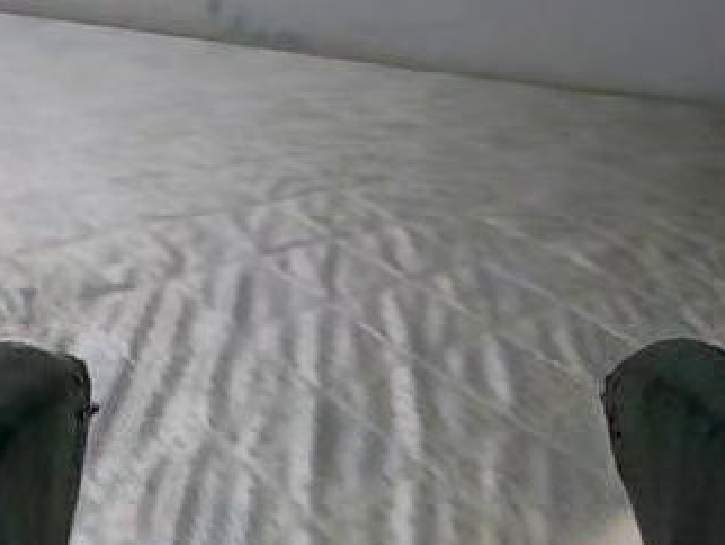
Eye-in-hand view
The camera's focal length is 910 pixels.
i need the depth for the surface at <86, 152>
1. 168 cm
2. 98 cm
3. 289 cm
2

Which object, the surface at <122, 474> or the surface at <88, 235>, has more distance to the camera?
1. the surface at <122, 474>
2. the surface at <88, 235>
2

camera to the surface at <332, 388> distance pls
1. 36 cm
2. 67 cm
2

